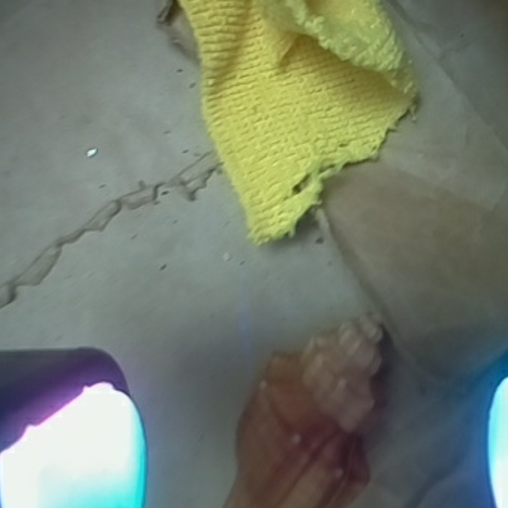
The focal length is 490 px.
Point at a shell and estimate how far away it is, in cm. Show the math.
Pixel: (312, 403)
Edges: (239, 423), (366, 459)
Size in the image = √((366 - 239)² + (459 - 423)²) = 132 px
Real size ≈ 2.9 cm
Distance from the camera = focal length · real size / size in the image = 490 · 2.9 / 132 = 10.8 cm
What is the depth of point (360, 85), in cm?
12.8
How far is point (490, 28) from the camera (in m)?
0.127
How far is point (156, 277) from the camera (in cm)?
12.7
